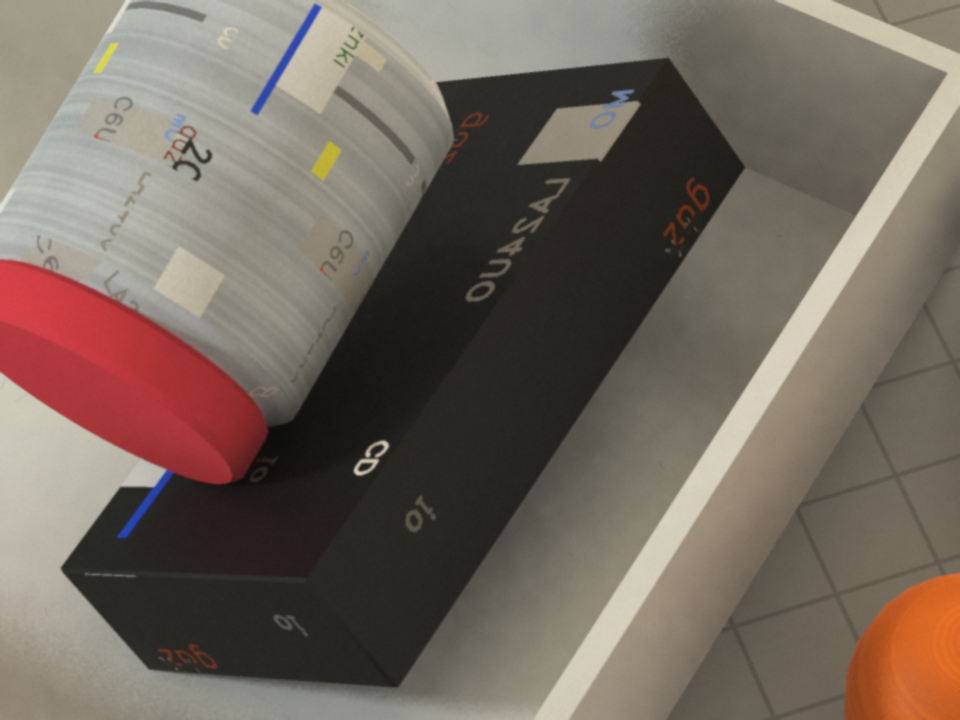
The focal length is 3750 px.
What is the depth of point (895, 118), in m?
0.942
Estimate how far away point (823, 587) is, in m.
0.922
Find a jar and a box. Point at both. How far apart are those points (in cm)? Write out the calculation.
Jar: pixel (211, 220), depth ≈ 83.1 cm
Box: pixel (426, 390), depth ≈ 85.6 cm
Difference in the image plane ≈ 6.1 cm
Depth difference = 85.6 − 83.1 = 2.5 cm
Total distance = √(difference in the image plane² + depth difference²) = √(6.1² + 2.5²) = 6.6 cm
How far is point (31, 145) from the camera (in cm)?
100.2
